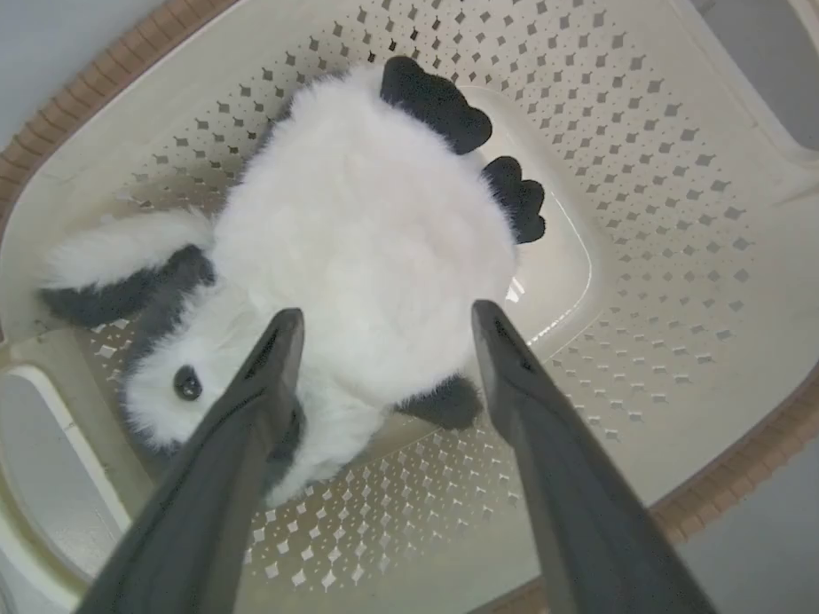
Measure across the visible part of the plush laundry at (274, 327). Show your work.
Real size: about 21.7 cm
Edge pixels: (127, 422), (520, 170)
Apparent size = sqrt((520 - 127)^2 + (422 - 170)^2) = 467 px
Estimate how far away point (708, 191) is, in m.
0.19
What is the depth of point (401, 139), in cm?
18.6
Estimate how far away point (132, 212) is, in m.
0.22
